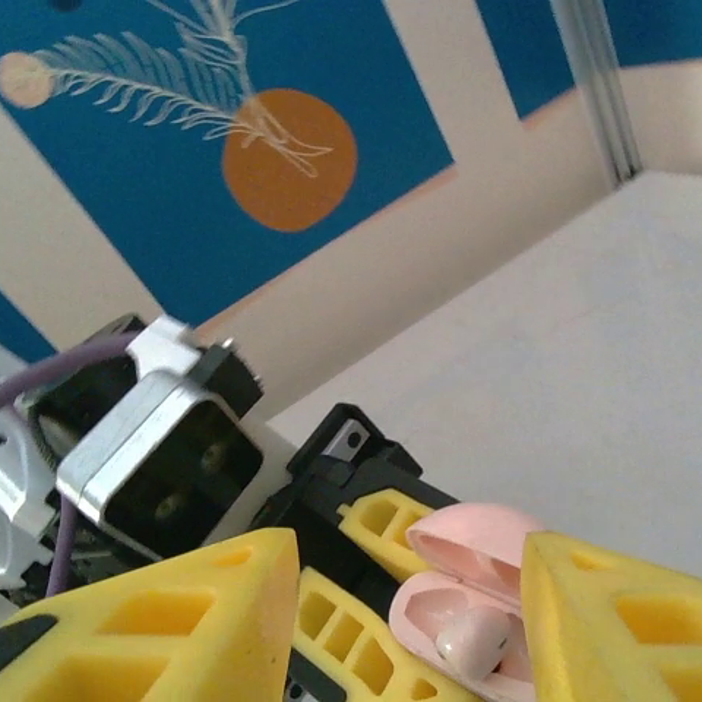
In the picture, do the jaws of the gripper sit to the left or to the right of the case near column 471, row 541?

left

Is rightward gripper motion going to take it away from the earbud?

no

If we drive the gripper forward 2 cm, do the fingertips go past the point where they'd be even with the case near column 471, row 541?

no

